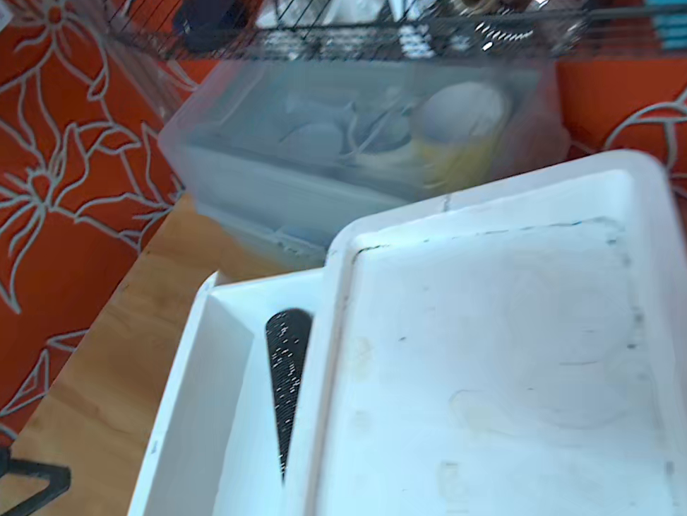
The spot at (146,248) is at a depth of 83.9 cm.
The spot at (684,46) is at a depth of 28.7 cm.
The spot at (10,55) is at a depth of 68.8 cm.
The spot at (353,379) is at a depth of 27.4 cm.
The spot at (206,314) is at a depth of 38.7 cm.
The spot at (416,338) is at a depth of 27.4 cm.
